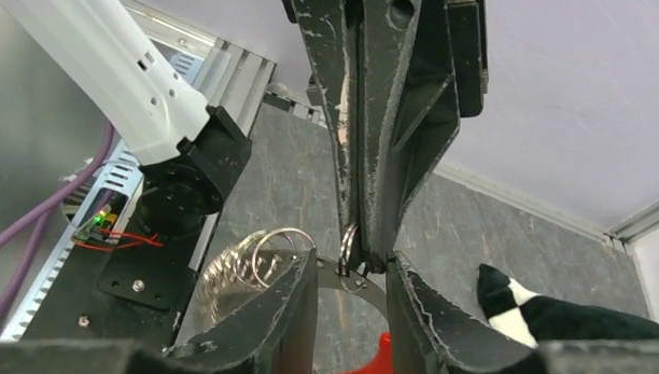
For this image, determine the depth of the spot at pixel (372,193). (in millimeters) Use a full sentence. Relative to the camera, the spot at pixel (372,193) sits at a depth of 146 millimeters.
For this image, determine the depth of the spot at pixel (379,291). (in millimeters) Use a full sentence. Relative to the camera, the spot at pixel (379,291) sits at a depth of 155 millimeters.
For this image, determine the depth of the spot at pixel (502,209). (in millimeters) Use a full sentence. Relative to the camera, the spot at pixel (502,209) sits at a depth of 730 millimeters.
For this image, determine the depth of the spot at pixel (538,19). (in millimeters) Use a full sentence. Relative to the camera, the spot at pixel (538,19) sits at a depth of 593 millimeters.
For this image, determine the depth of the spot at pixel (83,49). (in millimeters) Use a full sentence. Relative to the camera, the spot at pixel (83,49) sits at a depth of 335 millimeters.
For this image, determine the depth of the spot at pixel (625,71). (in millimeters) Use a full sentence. Relative to the camera, the spot at pixel (625,71) sits at a depth of 625 millimeters.
